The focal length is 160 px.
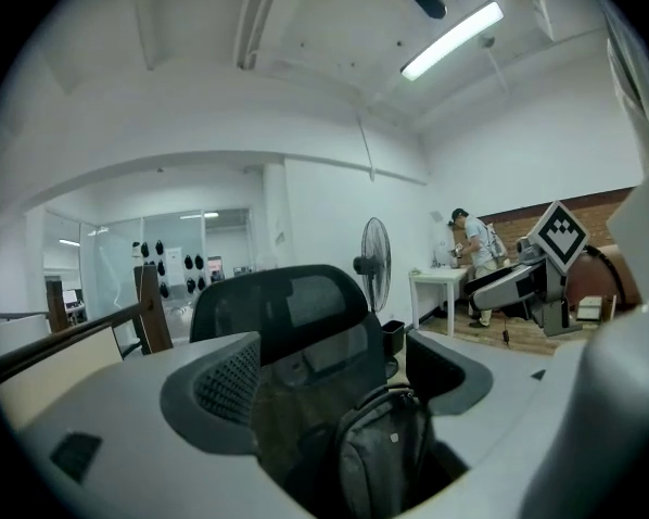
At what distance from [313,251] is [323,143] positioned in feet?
3.764

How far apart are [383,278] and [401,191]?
133.8 centimetres

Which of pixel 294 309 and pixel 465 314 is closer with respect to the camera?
pixel 294 309

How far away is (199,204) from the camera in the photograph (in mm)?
2593

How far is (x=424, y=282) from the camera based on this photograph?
2.098 meters

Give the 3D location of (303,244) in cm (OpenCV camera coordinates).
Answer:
(-18.7, -12.9, 143.5)

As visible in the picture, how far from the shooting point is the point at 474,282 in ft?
0.788

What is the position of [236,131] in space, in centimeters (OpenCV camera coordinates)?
(-80.0, -112.5, 113.3)

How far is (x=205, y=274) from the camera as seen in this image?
264.2cm

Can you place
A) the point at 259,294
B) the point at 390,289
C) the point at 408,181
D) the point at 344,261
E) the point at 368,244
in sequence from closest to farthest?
the point at 259,294
the point at 368,244
the point at 344,261
the point at 390,289
the point at 408,181

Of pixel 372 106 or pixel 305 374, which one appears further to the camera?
pixel 372 106

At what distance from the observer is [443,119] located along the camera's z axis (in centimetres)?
182.1

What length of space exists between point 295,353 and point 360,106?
278.1cm

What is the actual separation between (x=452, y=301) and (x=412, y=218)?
1.236 m

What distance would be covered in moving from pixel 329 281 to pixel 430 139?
3363 millimetres

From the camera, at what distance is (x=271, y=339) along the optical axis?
0.274 m

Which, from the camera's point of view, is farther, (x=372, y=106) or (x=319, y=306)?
(x=372, y=106)

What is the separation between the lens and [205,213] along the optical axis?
2.749m

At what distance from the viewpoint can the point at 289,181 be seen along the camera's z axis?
139.2cm

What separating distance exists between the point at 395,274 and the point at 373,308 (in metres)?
0.711

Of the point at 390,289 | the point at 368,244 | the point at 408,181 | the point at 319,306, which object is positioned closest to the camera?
the point at 319,306

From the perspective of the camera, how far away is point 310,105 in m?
1.447

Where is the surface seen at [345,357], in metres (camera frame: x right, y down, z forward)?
(0.049, 0.238, 0.360)
